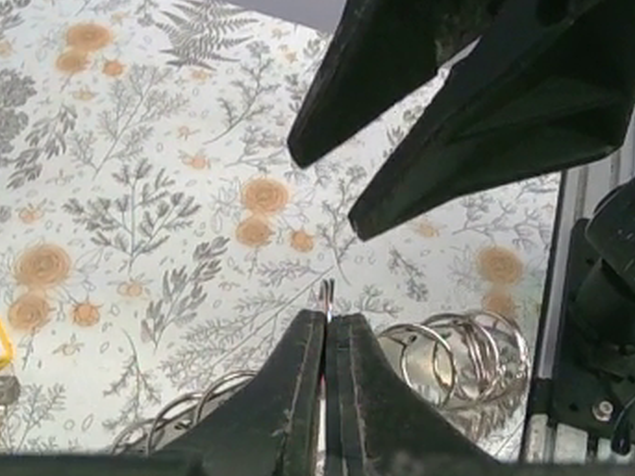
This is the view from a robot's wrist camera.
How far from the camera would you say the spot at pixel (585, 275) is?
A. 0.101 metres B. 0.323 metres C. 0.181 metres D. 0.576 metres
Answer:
D
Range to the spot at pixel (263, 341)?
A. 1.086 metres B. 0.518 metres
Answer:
B
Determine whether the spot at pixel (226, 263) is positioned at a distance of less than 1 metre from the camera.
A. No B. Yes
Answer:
B
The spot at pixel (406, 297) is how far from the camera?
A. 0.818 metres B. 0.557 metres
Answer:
B
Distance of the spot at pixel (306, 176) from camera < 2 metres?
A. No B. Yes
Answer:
B
